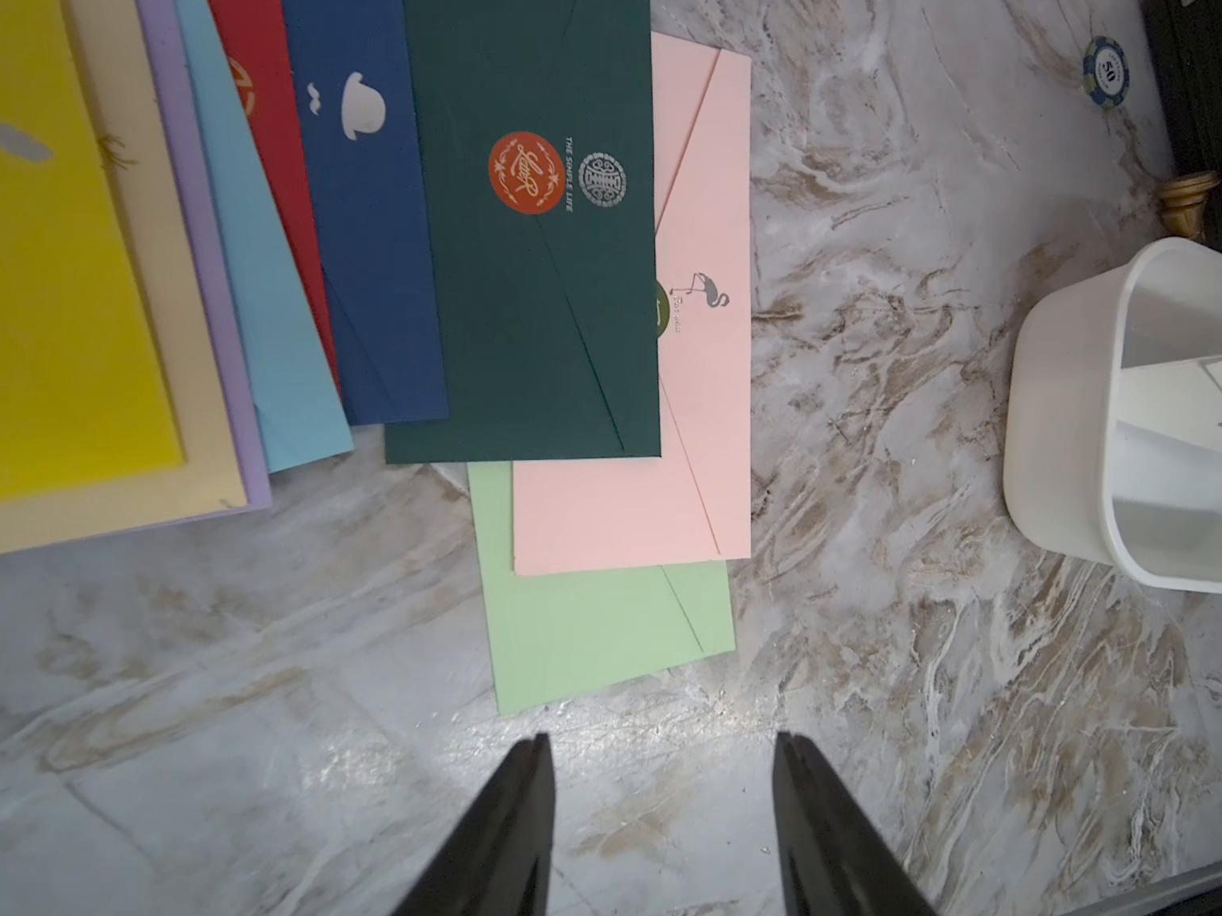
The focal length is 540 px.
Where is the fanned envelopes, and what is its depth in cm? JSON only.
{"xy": [531, 251], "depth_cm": 22.2}
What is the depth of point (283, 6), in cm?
19.1
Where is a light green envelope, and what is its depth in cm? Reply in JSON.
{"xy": [608, 632], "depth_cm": 23.8}
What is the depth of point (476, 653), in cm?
21.9
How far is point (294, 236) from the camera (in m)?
0.192
